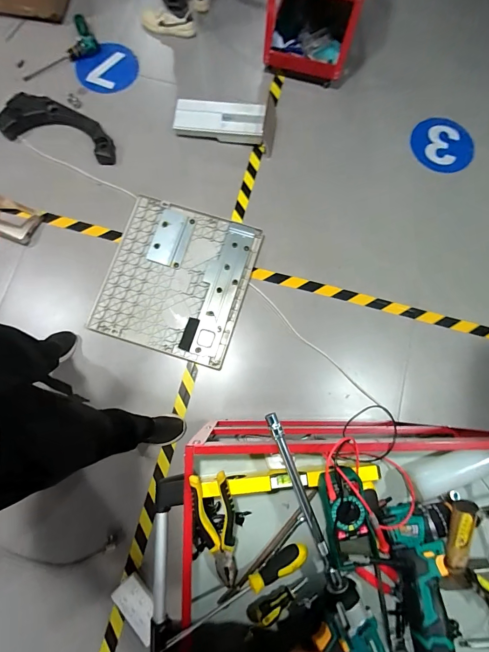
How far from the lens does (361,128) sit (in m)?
1.388

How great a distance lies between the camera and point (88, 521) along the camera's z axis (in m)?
1.106

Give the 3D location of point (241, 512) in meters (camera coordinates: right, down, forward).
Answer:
(-0.005, 0.313, 0.550)

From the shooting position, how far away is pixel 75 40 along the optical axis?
1484 mm

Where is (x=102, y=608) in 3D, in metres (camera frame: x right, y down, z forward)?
(-0.456, 0.905, 1.042)

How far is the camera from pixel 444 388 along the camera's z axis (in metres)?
1.190

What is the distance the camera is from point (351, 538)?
1.587 feet

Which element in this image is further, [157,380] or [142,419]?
[157,380]

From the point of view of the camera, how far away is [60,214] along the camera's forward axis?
1352 mm

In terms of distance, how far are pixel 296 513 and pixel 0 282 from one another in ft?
4.630

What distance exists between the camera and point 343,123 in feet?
4.616

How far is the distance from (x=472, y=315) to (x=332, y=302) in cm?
55.2

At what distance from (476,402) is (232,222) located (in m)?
1.114

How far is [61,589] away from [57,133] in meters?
1.716

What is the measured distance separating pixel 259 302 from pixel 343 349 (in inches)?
14.55

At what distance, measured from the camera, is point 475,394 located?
3.868 feet

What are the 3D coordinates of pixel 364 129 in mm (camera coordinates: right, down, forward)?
(489, -803, 1377)

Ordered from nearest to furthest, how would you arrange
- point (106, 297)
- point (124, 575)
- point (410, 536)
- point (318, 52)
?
point (410, 536) < point (124, 575) < point (106, 297) < point (318, 52)

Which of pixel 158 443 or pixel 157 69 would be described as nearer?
pixel 158 443

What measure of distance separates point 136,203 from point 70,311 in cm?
53.2

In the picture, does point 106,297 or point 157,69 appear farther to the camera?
point 157,69

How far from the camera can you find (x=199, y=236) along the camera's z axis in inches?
52.94

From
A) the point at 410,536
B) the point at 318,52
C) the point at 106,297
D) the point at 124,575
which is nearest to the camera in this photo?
the point at 410,536
